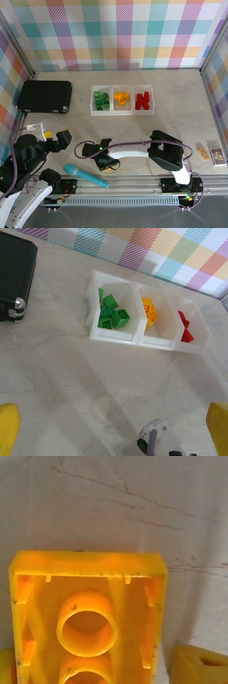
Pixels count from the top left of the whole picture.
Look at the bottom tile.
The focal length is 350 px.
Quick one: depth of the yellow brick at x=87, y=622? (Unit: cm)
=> About 8.1 centimetres.
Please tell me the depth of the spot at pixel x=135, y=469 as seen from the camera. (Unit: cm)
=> About 7.3 centimetres.
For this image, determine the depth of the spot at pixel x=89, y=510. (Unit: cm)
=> About 7.6 centimetres.
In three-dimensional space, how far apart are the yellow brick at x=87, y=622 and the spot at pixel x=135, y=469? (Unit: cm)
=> About 3.6 centimetres.
